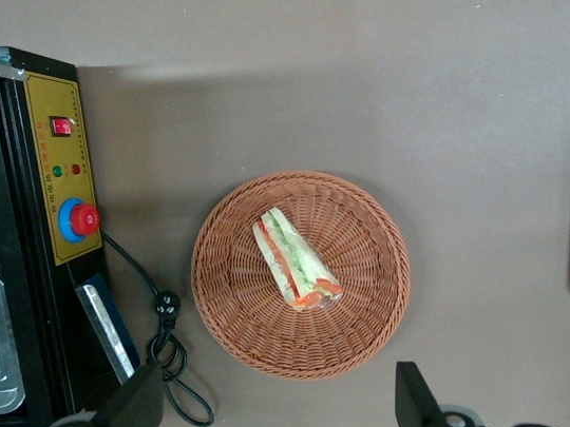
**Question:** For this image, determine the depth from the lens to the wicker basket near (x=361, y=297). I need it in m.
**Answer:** 0.590 meters

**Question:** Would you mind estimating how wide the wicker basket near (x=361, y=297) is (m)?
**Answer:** 0.294 meters

